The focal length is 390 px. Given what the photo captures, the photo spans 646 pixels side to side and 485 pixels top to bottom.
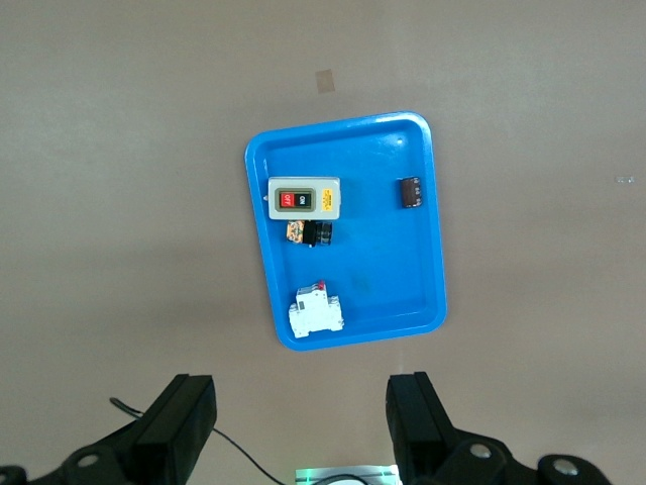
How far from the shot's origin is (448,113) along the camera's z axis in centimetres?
55.5

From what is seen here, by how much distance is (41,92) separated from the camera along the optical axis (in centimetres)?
54.2

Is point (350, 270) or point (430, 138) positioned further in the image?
point (350, 270)

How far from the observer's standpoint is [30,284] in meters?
0.599

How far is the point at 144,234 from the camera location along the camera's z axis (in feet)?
1.920

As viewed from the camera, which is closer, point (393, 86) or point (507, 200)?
point (393, 86)

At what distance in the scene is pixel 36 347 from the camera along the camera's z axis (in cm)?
62.0

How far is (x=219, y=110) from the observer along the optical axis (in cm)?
55.0

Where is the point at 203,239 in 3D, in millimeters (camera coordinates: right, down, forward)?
(-185, -10, 588)

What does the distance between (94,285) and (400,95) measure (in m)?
0.539

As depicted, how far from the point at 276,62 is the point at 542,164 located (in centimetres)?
41.1

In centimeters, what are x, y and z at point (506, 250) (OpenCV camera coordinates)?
(27.6, 0.5, 59.8)

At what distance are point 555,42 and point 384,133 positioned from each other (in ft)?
0.870

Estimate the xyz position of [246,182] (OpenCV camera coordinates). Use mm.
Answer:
(-116, -94, 571)

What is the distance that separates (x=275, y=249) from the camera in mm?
573

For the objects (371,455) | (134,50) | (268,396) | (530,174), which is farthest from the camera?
(371,455)

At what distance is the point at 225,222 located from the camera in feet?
1.914

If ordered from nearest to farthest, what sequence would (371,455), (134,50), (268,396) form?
(134,50)
(268,396)
(371,455)

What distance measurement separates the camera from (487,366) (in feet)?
2.097

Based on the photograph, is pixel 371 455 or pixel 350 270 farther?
pixel 371 455

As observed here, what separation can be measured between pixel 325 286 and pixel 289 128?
0.781 ft

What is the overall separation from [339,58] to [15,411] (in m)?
0.761

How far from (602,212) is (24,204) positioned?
2.835 feet
